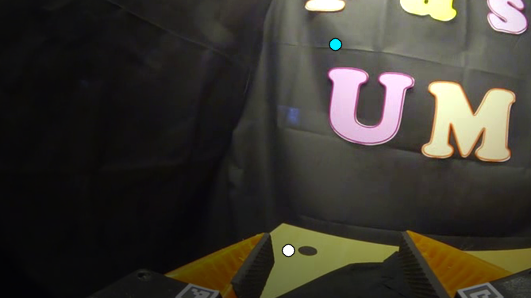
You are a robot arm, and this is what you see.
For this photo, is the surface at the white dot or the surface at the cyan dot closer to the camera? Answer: The surface at the white dot
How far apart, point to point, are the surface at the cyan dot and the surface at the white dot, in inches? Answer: 31.8 in
